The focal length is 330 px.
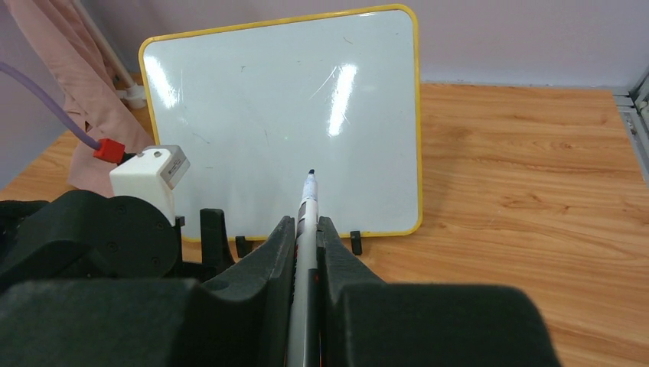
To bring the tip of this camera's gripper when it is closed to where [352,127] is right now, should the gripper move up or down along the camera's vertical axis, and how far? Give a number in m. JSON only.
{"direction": "up", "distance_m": 0.084}

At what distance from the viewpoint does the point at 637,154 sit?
50.0cm

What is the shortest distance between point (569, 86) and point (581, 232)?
34.5 centimetres

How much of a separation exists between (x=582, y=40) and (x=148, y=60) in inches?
27.17

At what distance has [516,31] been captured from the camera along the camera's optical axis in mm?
575

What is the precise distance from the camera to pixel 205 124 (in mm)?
431

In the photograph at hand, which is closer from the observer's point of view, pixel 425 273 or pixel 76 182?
pixel 425 273

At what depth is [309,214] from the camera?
0.147 meters

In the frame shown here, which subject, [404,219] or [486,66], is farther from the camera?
[486,66]

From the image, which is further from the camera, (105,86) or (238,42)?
(105,86)

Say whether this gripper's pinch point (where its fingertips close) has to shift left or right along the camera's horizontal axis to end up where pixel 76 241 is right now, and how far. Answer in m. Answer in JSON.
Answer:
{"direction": "left", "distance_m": 0.120}

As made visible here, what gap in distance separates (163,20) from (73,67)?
38.7cm

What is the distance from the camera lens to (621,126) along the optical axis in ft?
1.713

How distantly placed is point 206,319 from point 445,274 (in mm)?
423

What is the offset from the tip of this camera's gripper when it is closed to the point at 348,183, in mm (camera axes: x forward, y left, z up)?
(262, -40, 18)

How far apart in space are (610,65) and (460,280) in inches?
19.67

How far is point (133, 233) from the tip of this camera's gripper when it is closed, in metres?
0.117

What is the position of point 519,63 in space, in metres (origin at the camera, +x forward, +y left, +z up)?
(0.614, -0.373, 0.222)

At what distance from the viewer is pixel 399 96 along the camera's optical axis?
38.3 centimetres

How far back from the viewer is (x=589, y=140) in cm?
51.3

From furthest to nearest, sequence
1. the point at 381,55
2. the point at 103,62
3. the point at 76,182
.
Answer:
the point at 103,62, the point at 76,182, the point at 381,55

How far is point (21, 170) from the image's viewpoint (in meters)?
0.706

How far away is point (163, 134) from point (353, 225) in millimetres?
285

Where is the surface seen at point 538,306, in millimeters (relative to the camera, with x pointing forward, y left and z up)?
(375, -250, -145)

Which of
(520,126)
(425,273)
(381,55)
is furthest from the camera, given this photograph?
(520,126)

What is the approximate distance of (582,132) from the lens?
0.526 metres

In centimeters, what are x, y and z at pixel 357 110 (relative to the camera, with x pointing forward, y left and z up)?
(38.8, -4.3, 8.4)
